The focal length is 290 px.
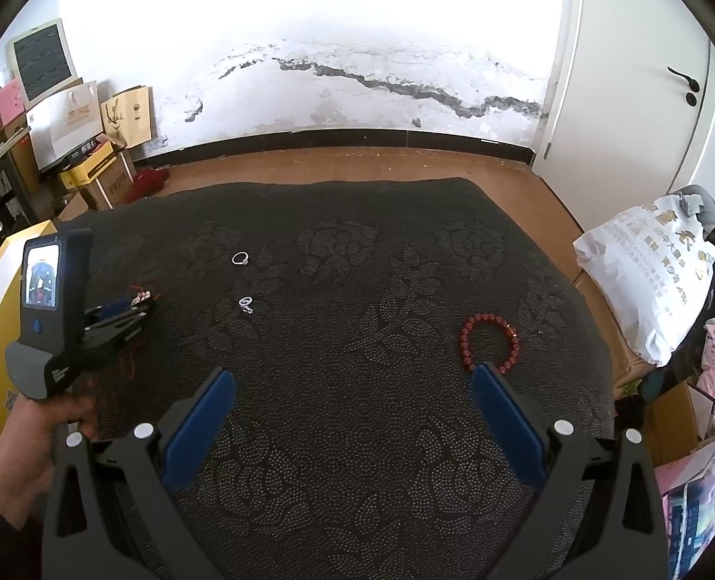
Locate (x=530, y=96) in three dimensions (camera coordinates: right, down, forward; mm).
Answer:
(961, -1067, 1115)

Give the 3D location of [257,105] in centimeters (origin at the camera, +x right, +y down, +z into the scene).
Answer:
(-51.0, -94.3, 119.5)

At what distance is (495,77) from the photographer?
41.99 inches

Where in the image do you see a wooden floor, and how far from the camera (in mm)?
(519, 167), 1404 mm

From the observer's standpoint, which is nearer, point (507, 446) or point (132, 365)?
point (507, 446)

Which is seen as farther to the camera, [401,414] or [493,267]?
[493,267]

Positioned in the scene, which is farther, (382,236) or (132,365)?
(382,236)

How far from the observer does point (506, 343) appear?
244mm

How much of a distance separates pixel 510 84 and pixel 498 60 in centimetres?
16.0

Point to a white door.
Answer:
(636, 73)

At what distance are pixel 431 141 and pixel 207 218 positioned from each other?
1391 mm

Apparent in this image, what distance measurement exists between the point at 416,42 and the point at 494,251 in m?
1.300

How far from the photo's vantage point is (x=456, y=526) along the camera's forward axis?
0.148 metres

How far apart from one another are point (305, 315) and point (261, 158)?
138.3 centimetres

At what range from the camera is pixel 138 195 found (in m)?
1.148

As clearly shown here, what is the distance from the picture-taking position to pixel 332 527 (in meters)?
0.151

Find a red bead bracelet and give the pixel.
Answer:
(489, 342)

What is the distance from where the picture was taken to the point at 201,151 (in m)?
1.343

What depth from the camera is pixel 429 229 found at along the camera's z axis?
1.120 feet

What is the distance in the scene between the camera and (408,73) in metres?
1.101
